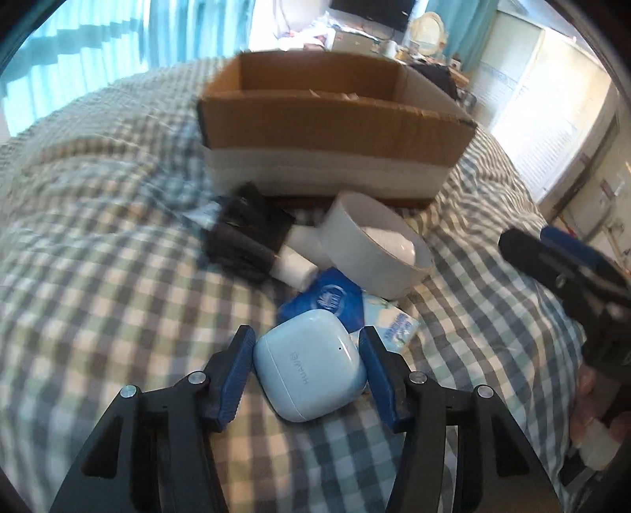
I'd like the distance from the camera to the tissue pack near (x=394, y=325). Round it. 13 cm
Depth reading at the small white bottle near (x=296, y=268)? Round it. 14 cm
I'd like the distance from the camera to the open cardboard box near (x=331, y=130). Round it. 14 cm
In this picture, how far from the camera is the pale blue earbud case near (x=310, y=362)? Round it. 9 cm
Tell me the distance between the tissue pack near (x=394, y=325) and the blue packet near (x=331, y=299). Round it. 4 cm
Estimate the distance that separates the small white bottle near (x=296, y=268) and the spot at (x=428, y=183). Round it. 15 cm
